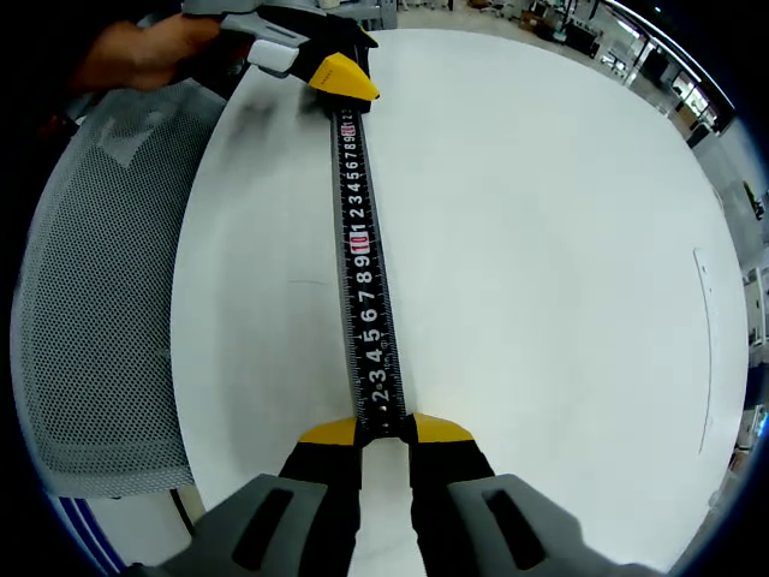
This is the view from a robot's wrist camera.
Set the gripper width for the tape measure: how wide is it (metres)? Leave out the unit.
0.023

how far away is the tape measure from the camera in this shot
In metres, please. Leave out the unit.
0.124

